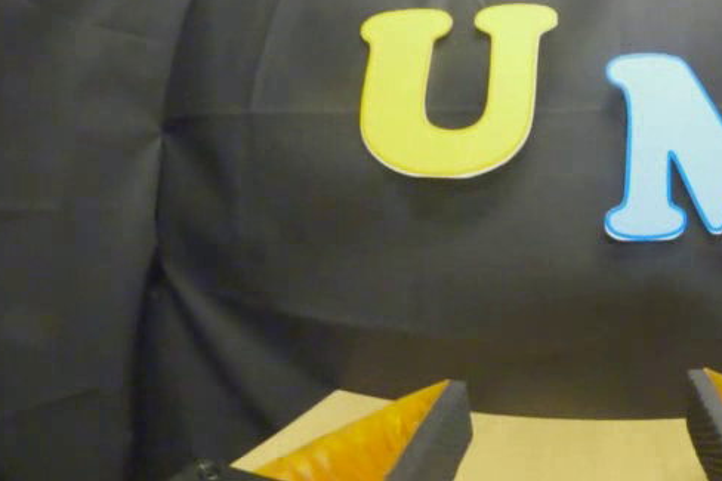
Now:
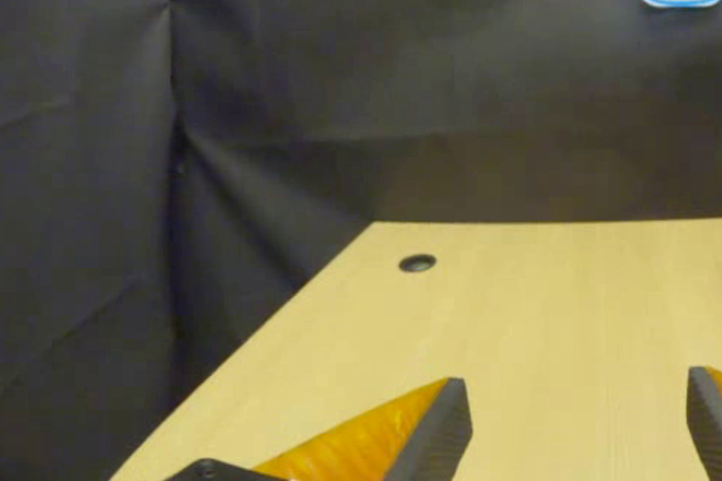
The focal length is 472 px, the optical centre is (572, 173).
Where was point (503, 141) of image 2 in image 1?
[463, 345]
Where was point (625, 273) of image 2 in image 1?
[566, 479]
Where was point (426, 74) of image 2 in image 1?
[396, 273]
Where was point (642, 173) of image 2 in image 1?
[593, 384]
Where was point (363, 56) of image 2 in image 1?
[338, 244]
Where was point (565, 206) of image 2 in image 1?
[517, 407]
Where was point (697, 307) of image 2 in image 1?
out of view
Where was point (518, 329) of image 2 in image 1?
out of view
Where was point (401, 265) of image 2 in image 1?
hidden
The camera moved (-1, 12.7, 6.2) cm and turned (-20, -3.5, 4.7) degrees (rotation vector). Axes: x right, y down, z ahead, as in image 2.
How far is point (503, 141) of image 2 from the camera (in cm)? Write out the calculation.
Match in image 1: (463, 345)
Lens distortion: too large to triangulate
Depth ≈ 75.4 cm
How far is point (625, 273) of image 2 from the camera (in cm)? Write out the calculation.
Match in image 1: (566, 479)
Lens distortion: too large to triangulate
Depth ≈ 62.0 cm
